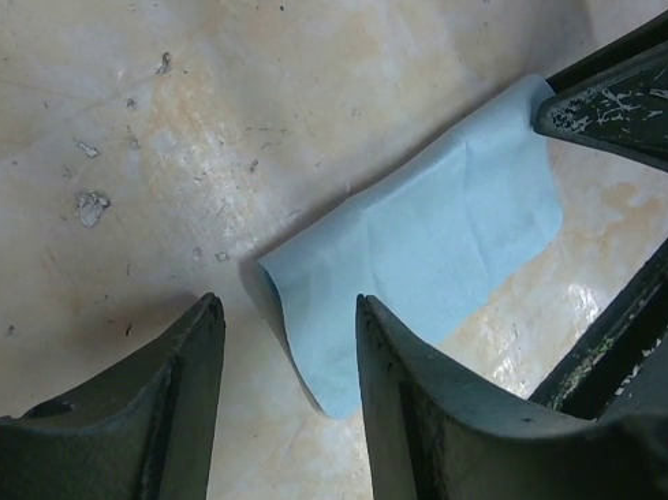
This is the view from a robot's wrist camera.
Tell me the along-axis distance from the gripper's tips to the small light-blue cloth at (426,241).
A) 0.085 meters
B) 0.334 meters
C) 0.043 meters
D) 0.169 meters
C)
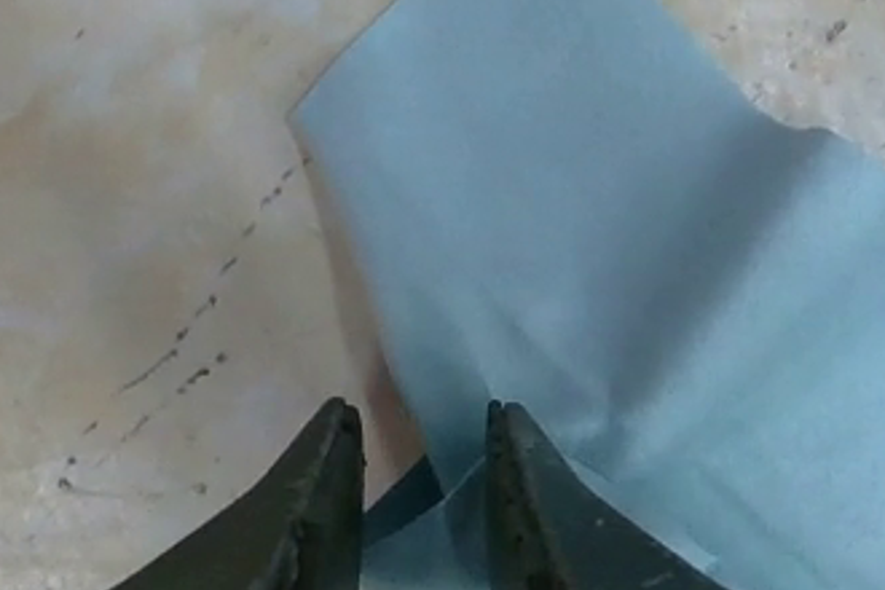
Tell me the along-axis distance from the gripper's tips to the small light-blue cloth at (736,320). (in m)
0.015 meters
